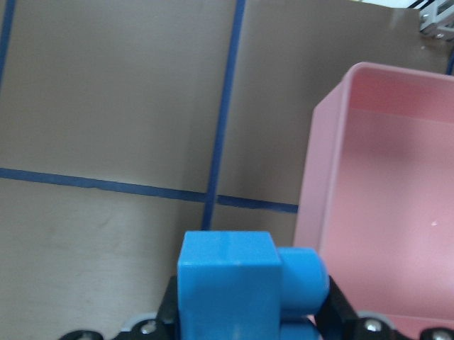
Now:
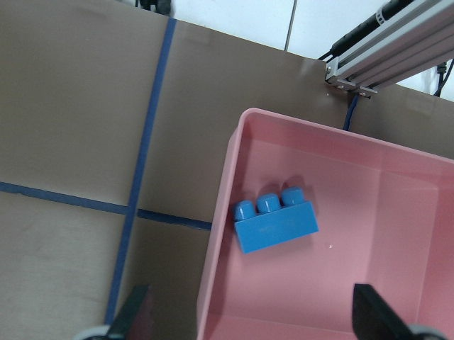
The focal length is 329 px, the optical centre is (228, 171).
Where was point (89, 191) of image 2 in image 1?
[166, 180]
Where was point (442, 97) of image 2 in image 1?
out of view
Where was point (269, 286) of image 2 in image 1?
[368, 272]
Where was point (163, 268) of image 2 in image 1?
hidden
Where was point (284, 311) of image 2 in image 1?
[386, 299]
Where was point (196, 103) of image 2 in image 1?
[272, 73]
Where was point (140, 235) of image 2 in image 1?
[223, 224]
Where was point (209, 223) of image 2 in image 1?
[295, 205]
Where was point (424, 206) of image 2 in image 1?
out of view
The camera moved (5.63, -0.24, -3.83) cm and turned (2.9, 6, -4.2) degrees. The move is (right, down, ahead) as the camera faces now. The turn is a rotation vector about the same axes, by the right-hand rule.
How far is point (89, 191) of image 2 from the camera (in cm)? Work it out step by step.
In image 1: (166, 180)
Lens distortion: small
Corrected for the turn = (166, 180) rotated by (-2.9, -6, 4.2) degrees = (128, 191)
Disparity in x = 128 - 89 = 39 px
Pixels from centre = 128 - 228 = -100 px
Depth = (focal length * move right - pixels from centre * move ahead) / disparity = (329 * 5.63 - (-100) * (-3.83)) / 39 = (1852.27 - 383) / 39 = 1469.27 / 39 = 37.7 cm
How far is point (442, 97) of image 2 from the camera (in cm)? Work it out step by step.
In image 1: out of view, so can't triangulate
Estimated depth: about 46.7 cm
